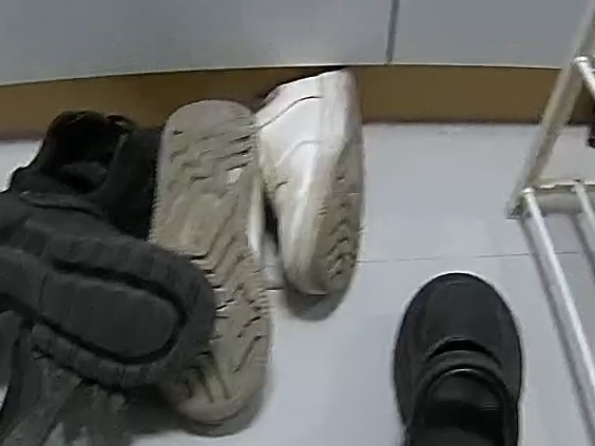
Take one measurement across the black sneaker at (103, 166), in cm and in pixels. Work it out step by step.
Real size: about 11.7 cm
Edges: (41, 143), (154, 186)
Size in the image = sqrt((154 - 41)^2 + (186 - 143)^2) = 121 px
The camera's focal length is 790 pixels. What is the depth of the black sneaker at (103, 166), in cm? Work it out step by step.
Distance from the camera = focal length * real size / size in the image = 790 * 11.7 / 121 = 76.4 cm
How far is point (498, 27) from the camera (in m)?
0.807
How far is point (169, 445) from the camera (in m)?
0.661
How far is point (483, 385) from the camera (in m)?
0.583
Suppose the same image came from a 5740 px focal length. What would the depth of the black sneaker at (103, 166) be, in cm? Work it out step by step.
Distance from the camera = focal length * real size / size in the image = 5740 * 11.7 / 121 = 555.0 cm
